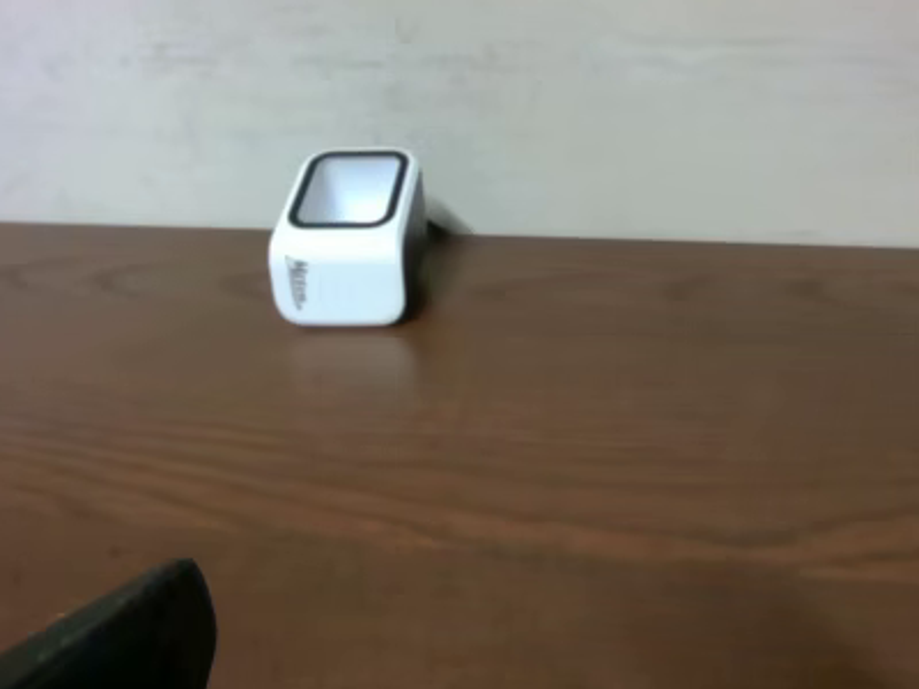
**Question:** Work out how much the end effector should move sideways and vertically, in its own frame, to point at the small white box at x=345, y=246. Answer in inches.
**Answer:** Move the gripper 5.7 inches to the left and 2.6 inches down.

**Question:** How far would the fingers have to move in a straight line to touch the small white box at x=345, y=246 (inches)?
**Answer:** Around 16.1 inches, I'd say.

